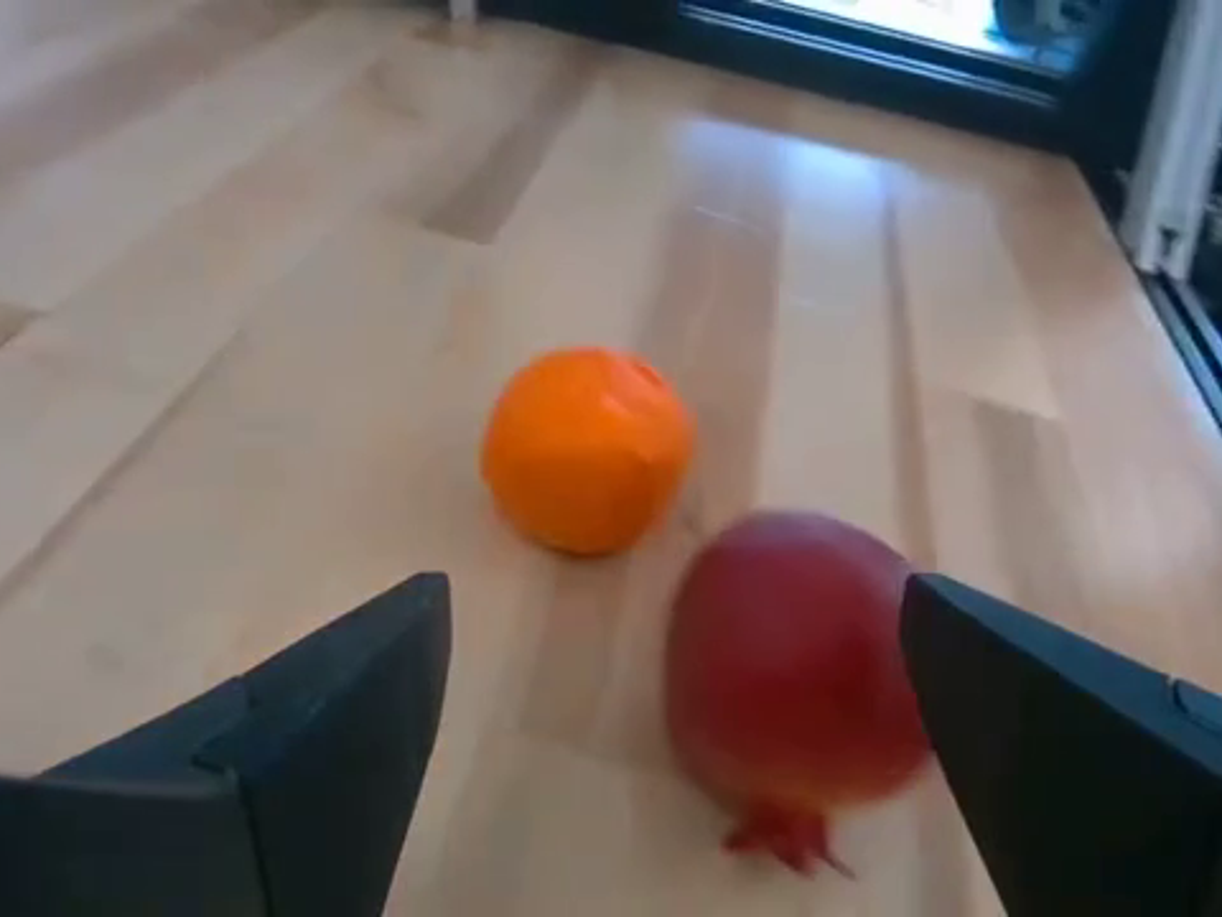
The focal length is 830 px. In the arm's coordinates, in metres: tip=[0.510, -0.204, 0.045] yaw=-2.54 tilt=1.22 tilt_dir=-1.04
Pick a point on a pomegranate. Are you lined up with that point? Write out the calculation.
Pomegranate: pixel (798, 655)
Spot straight below the gripper: (627, 789)
Offset right in the picture ≈ 0.018 m
Offset up in the picture ≈ 0.001 m
Picture right, in the arm's axes = (cos(yaw), sin(yaw)) = (cos(-2.54), sin(-2.54)) = (-0.824, -0.566)
Picture up, in the arm's axes = (-sin(yaw), cos(yaw)) = (0.566, -0.824)
Move = offset right * picture right + offset up * picture up = 0.018 * (-0.824, -0.566) + 0.001 * (0.566, -0.824) = (-0.014, -0.011) m
Target = tip + move = (0.510, -0.204) + (-0.014, -0.011) = (0.496, -0.215) m
Length of the move = sqrt((-0.014)^2 + (-0.011)^2) = 0.018 m
Lined up (within 0.02 m)? 0.018 < 0.02, so yes
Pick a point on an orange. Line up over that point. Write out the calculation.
Orange: pixel (589, 452)
Spot straight below the gripper: (627, 789)
Offset right in the picture ≈ -0.013 m
Offset up in the picture ≈ 0.050 m
Picture right, in the arm's axes = (cos(yaw), sin(yaw)) = (cos(-2.54), sin(-2.54)) = (-0.824, -0.566)
Picture up, in the arm's axes = (-sin(yaw), cos(yaw)) = (0.566, -0.824)
Move = offset right * picture right + offset up * picture up = -0.013 * (-0.824, -0.566) + 0.050 * (0.566, -0.824) = (0.039, -0.034) m
Target = tip + move = (0.510, -0.204) + (0.039, -0.034) = (0.549, -0.238) m
Length of the move = sqrt(0.039^2 + (-0.034)^2) = 0.052 m
Lined up to begin with (within 0.02 m)? 0.052 >= 0.02, so no
